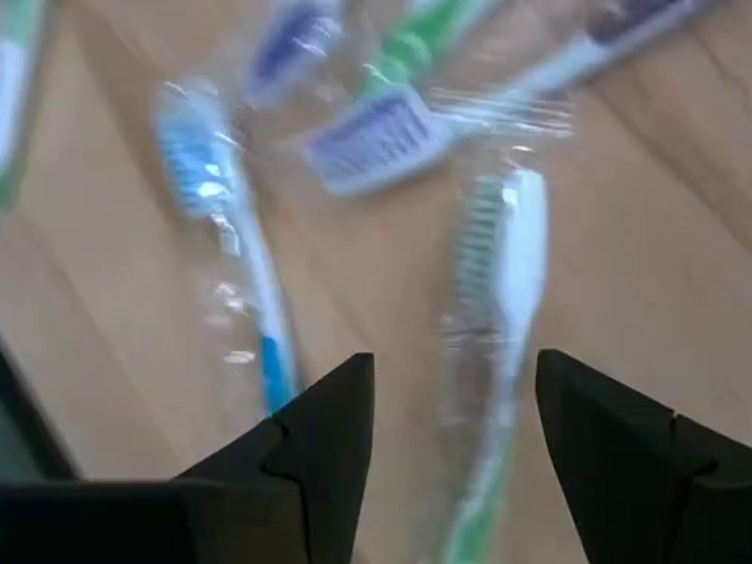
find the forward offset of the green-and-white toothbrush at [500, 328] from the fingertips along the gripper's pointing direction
11 millimeters
